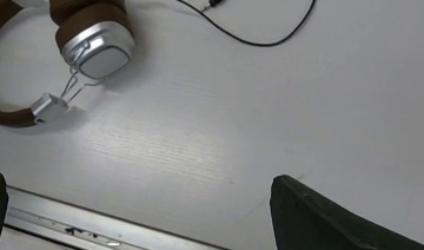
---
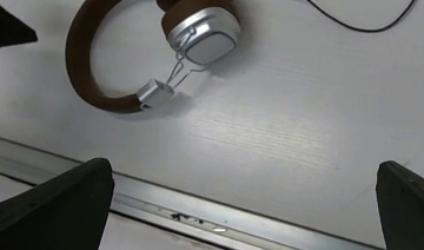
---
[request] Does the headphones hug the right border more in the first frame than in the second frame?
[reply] no
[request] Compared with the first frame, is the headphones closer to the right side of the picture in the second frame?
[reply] yes
